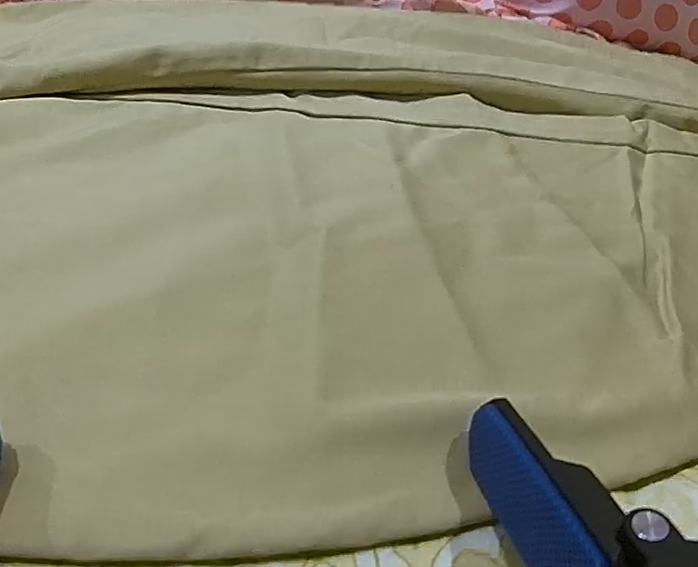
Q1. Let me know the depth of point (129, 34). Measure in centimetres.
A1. Approx. 32.1 cm.

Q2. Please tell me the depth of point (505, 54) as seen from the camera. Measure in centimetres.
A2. Approx. 35.0 cm.

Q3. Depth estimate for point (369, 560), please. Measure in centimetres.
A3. Approx. 10.2 cm.

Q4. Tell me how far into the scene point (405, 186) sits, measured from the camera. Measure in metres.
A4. Approx. 0.205 m.

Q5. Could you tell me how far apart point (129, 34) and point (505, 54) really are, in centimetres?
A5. Approx. 25.0 cm.

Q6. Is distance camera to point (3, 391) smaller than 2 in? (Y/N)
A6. N.

